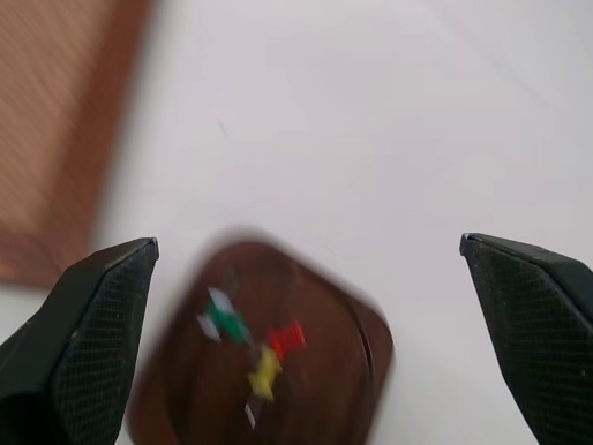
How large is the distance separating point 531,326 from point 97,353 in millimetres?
72

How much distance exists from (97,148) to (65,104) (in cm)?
1.8

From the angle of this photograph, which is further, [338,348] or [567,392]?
[338,348]

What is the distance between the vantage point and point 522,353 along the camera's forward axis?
0.084 meters

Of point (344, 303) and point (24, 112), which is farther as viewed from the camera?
point (344, 303)

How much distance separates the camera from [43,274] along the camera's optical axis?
0.456ft

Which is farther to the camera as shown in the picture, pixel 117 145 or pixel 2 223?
pixel 117 145

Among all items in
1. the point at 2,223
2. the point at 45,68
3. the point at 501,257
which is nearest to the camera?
the point at 501,257

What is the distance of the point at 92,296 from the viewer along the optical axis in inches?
2.71

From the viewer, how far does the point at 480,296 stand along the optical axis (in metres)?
0.101

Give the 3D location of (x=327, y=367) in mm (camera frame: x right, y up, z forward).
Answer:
(11, -54, 170)

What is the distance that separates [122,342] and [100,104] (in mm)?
114

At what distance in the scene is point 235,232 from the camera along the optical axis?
0.587 feet

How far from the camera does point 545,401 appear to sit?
77 mm

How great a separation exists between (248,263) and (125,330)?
0.087 metres

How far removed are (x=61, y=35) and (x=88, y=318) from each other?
14.1 centimetres

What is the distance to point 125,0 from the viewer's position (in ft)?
0.585

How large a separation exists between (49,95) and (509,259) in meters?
0.152

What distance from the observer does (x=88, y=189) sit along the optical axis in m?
0.154

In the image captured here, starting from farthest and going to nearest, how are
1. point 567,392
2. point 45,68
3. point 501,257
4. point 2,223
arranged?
point 45,68
point 2,223
point 501,257
point 567,392

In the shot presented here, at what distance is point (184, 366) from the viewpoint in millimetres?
149

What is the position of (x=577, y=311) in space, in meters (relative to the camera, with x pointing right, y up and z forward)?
(0.042, -0.013, 0.070)

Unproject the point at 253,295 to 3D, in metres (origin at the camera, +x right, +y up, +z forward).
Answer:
(-0.016, -0.027, 0.165)
